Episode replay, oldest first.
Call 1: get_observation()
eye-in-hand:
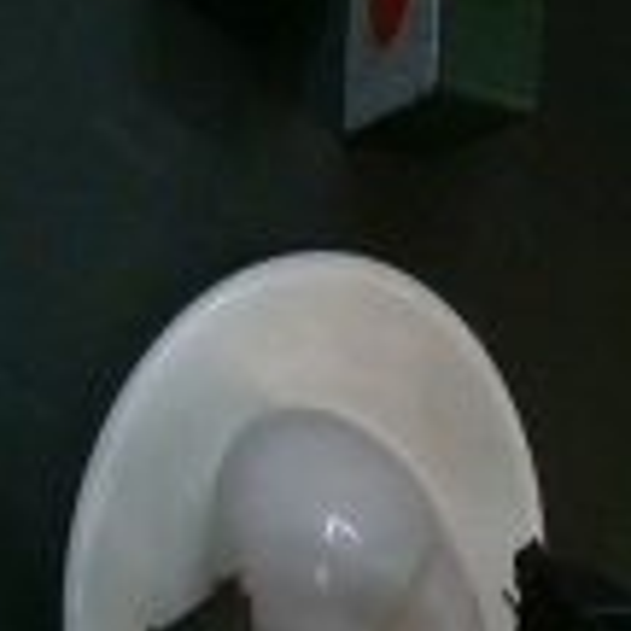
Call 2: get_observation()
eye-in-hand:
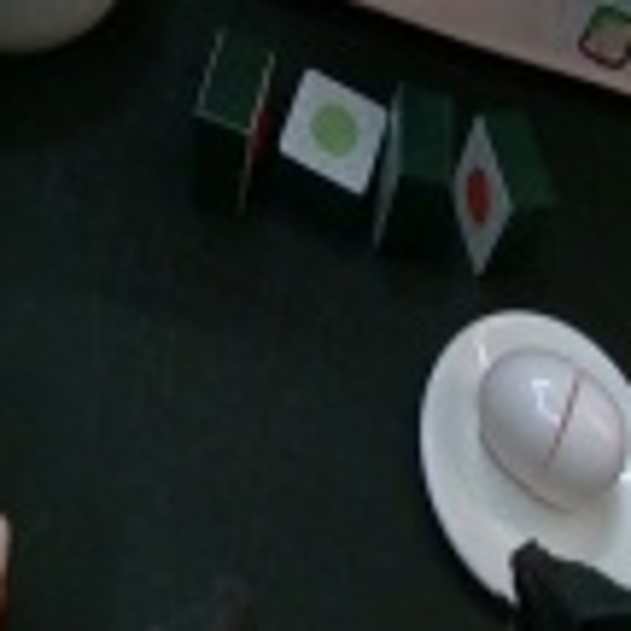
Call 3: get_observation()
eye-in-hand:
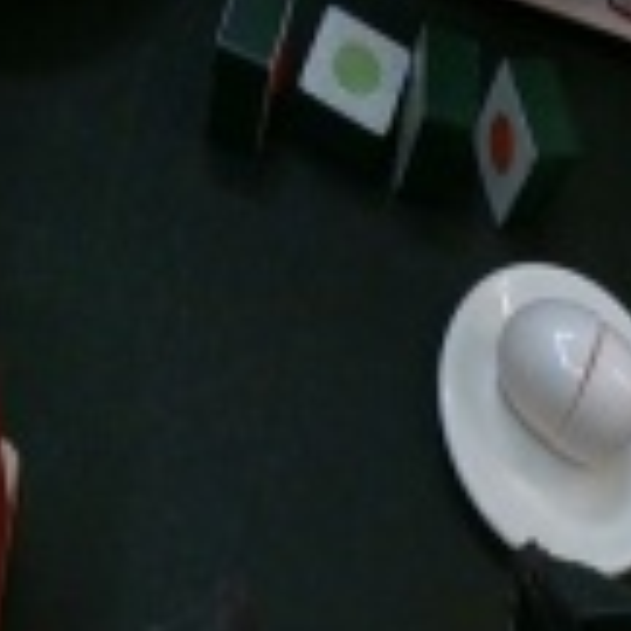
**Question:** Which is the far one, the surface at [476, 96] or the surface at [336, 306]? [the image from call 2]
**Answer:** The surface at [476, 96]

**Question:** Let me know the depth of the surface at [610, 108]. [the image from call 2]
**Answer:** 44.6cm

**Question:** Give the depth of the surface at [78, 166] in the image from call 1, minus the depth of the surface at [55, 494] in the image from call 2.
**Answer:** -13.4cm

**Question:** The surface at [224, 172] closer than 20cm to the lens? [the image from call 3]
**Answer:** No

